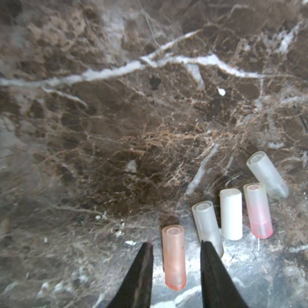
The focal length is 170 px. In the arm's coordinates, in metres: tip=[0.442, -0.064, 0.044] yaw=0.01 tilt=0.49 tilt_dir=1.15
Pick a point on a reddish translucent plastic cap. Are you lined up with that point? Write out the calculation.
Reddish translucent plastic cap: at (174, 256)
Where the gripper would land: (171, 236)
Error right in the picture ≈ 0.002 m
Error up in the picture ≈ -0.012 m
Picture right, in the arm's axes = (cos(yaw), sin(yaw)) = (cos(0.01), sin(0.01)) = (1.000, 0.010)
Picture up, in the arm's axes = (-sin(yaw), cos(yaw)) = (-0.010, 1.000)
Move = error right × picture right + error up × picture up = 0.002 × (1.000, 0.010) + (-0.012) × (-0.010, 1.000) = (0.002, -0.012) m
New position = tip + move = (0.442, -0.064) + (0.002, -0.012) = (0.444, -0.076) m
Length of the move = √(0.002² + (-0.012)²) = 0.012 m
Lined up (within 0.02 m)? 0.012 < 0.02, so yes
